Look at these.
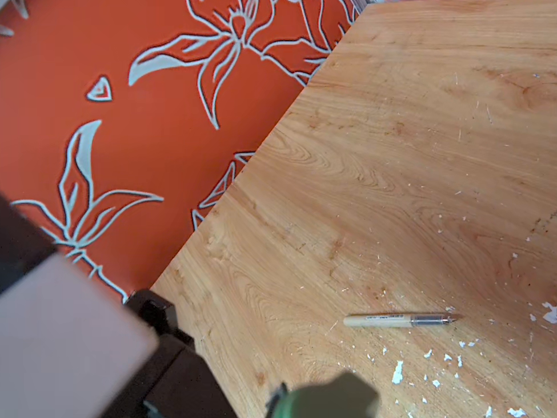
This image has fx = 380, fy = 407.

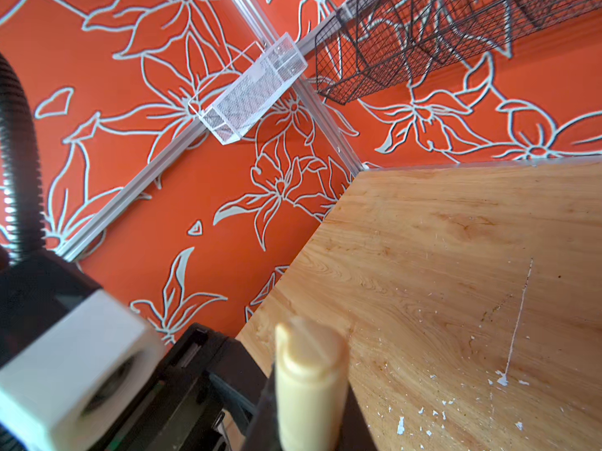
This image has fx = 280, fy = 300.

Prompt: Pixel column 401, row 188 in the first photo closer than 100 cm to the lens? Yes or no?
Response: Yes.

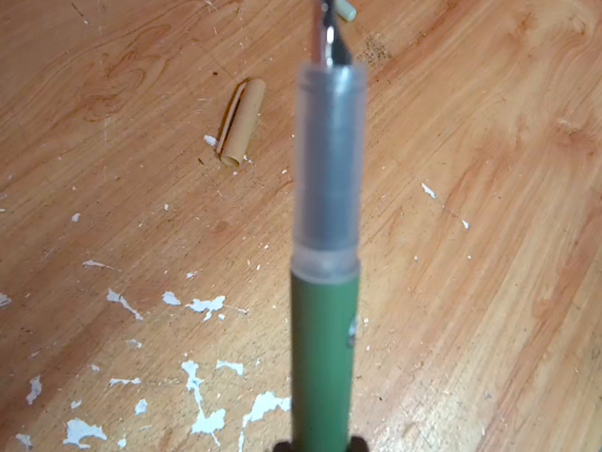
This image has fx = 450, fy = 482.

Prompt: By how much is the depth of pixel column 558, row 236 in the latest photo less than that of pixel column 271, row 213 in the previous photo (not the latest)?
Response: 50 cm.

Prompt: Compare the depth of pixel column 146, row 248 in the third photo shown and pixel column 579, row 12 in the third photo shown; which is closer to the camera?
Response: Pixel column 146, row 248 in the third photo shown.

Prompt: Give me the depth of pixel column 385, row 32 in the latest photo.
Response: 34 cm.

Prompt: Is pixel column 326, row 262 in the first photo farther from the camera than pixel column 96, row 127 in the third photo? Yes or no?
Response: Yes.

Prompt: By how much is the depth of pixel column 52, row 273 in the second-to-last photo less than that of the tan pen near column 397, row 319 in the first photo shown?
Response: 29 cm.

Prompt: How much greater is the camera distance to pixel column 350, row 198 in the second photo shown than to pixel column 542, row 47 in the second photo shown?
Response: 45 cm.

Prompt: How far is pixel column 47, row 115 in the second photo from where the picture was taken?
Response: 56 cm.

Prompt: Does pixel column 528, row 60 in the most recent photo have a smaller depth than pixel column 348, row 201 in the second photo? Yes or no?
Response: Yes.

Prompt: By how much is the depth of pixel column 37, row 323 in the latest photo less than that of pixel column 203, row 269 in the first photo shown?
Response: 43 cm.

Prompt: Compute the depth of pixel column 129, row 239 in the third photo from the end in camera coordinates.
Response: 74 cm.

